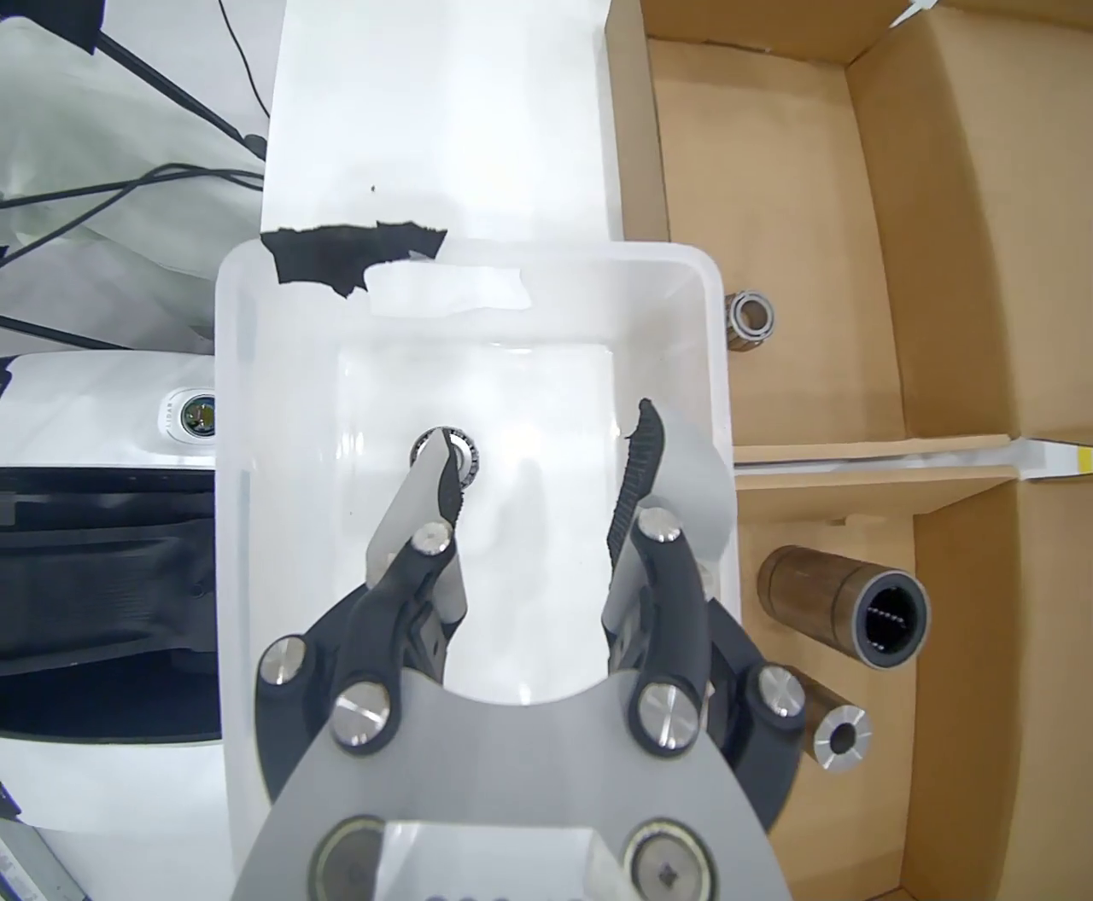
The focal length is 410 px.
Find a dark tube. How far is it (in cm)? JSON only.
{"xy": [839, 609], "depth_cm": 19.2}
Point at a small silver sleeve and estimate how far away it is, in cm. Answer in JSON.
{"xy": [839, 733], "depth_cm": 20.4}
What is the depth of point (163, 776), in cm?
40.4
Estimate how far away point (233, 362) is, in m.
0.14
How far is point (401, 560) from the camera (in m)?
0.08
